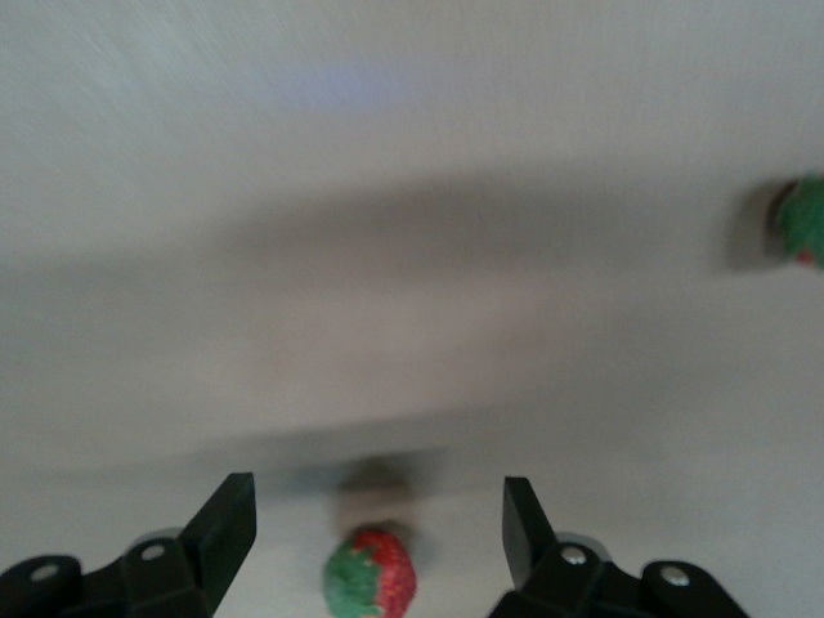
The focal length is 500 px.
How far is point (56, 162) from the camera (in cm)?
13.7
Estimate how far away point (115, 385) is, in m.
0.159
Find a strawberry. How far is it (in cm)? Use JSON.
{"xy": [371, 574], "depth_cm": 16.7}
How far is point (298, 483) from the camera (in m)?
0.177
